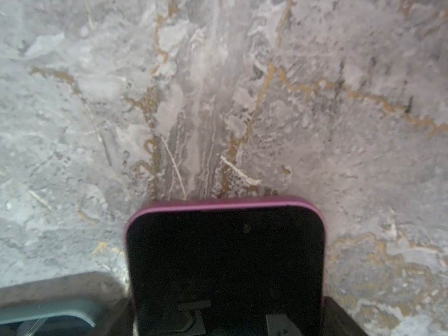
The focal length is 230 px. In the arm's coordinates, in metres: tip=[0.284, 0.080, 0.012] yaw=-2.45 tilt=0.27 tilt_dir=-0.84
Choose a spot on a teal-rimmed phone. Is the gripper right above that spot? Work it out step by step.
Teal-rimmed phone: pixel (11, 333)
Going straight down, the gripper lands at: (222, 310)
Gap right in the picture ≈ -0.081 m
Gap up in the picture ≈ -0.004 m
Picture right, in the arm's axes = (cos(yaw), sin(yaw)) = (cos(-2.45), sin(-2.45)) = (-0.770, -0.638)
Picture up, in the arm's axes = (-sin(yaw), cos(yaw)) = (0.638, -0.770)
Move = gap right × picture right + gap up × picture up = -0.081 × (-0.770, -0.638) + (-0.004) × (0.638, -0.770) = (0.060, 0.055) m
Goal = tip + move = (0.284, 0.080) + (0.060, 0.055) = (0.344, 0.135) m
Distance to move = √(0.060² + 0.055²) = 0.081 m
Lined up (within 0.02 m)? 0.081 ≥ 0.02, so no
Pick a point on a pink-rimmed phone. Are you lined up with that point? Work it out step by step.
Pink-rimmed phone: pixel (225, 262)
Going straight down, the gripper lands at: (222, 310)
Gap right in the picture ≈ 0.001 m
Gap up in the picture ≈ 0.024 m
Picture right, in the arm's axes = (cos(yaw), sin(yaw)) = (cos(-2.45), sin(-2.45)) = (-0.770, -0.638)
Picture up, in the arm's axes = (-sin(yaw), cos(yaw)) = (0.638, -0.770)
Move = gap right × picture right + gap up × picture up = 0.001 × (-0.770, -0.638) + 0.024 × (0.638, -0.770) = (0.015, -0.019) m
Goal = tip + move = (0.284, 0.080) + (0.015, -0.019) = (0.299, 0.061) m
Distance to move = √(0.015² + (-0.019)²) = 0.024 m
Lined up (within 0.02 m)? 0.024 ≥ 0.02, so no
